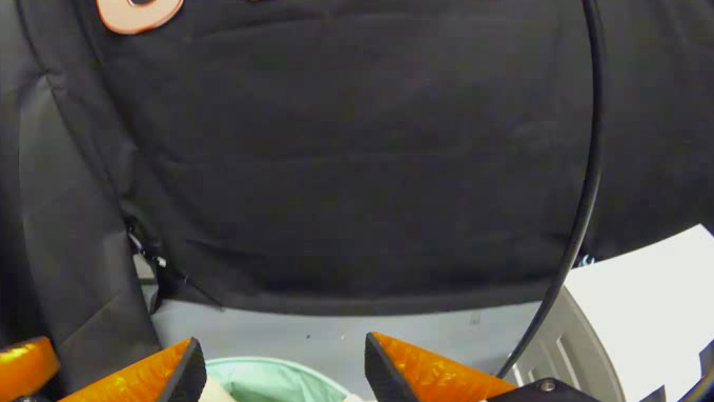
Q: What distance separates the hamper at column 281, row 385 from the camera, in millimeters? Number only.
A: 475
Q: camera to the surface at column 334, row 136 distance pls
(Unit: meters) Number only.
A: 0.866
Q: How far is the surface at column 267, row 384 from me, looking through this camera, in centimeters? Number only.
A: 47.3
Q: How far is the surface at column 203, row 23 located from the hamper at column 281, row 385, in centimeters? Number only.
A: 93.2
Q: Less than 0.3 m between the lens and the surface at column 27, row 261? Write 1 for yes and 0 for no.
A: 0
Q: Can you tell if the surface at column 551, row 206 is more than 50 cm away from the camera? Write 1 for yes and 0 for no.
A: 1
